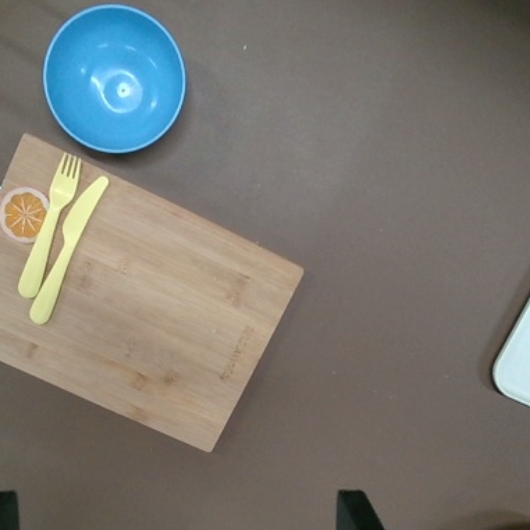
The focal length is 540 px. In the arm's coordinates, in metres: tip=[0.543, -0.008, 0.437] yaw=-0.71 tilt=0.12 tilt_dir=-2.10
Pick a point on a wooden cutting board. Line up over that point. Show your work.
Wooden cutting board: pixel (157, 333)
Going straight down, the gripper lands at: (194, 273)
Error right in the picture ≈ -0.041 m
Error up in the picture ≈ -0.064 m
Picture right, in the arm's axes = (cos(yaw), sin(yaw)) = (cos(-0.71), sin(-0.71)) = (0.758, -0.652)
Picture up, in the arm's axes = (-sin(yaw), cos(yaw)) = (0.652, 0.758)
Move = error right × picture right + error up × picture up = -0.041 × (0.758, -0.652) + (-0.064) × (0.652, 0.758) = (-0.073, -0.022) m
New position = tip + move = (0.543, -0.008) + (-0.073, -0.022) = (0.470, -0.030) m
Distance to move = √((-0.073)² + (-0.022)²) = 0.076 m
Lined up to begin with (within 0.02 m)? 0.076 ≥ 0.02, so no
